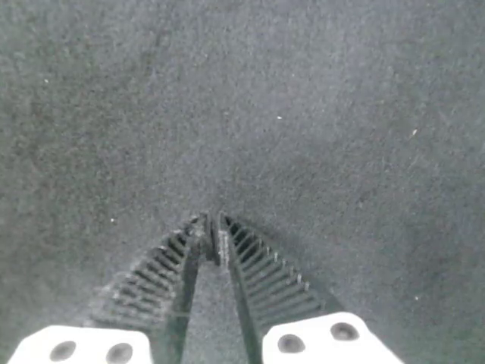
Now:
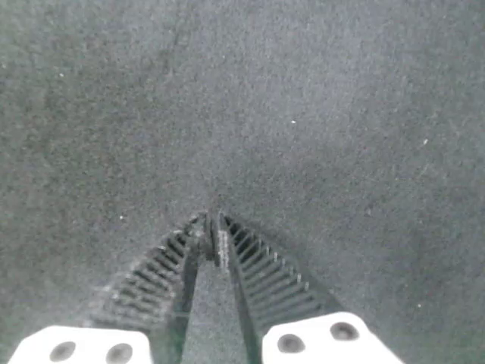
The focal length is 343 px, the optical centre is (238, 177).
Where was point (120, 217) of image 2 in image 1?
[111, 219]
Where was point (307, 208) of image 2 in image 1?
[297, 204]
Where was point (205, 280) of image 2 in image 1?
[199, 279]
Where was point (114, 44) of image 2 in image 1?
[97, 48]
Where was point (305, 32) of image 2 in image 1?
[286, 27]
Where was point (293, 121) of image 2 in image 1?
[279, 117]
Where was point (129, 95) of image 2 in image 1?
[114, 97]
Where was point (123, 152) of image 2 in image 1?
[110, 154]
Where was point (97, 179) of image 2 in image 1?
[86, 183]
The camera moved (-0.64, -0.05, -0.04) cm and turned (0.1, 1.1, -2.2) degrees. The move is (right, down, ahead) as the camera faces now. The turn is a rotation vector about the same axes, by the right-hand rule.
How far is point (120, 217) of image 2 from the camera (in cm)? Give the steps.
In image 1: (111, 219)
Lens distortion: small
With the camera's turn undone = (111, 219) rotated by (-0.1, -1.1, 2.2) degrees = (102, 215)
Disparity in x = 102 - 120 = -18 px
Pixels from centre = 102 - 238 = -136 px
Depth = (focal length * move right - pixels from centre * move ahead) / disparity = (343 * (-0.64) - (-136) * (-0.04)) / (-18) = (-219.52 - 5.44) / (-18) = -224.96 / (-18) = 12.5 cm
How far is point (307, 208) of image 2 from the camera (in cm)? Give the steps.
In image 1: (297, 204)
Lens distortion: small
With the camera's turn undone = (297, 204) rotated by (-0.1, -1.1, 2.2) degrees = (289, 207)
Disparity in x = 289 - 307 = -18 px
Pixels from centre = 289 - 238 = 51 px
Depth = (focal length * move right - pixels from centre * move ahead) / disparity = (343 * (-0.64) - 51 * (-0.04)) / (-18) = (-219.52 - (-2.04)) / (-18) = -217.48 / (-18) = 12.1 cm
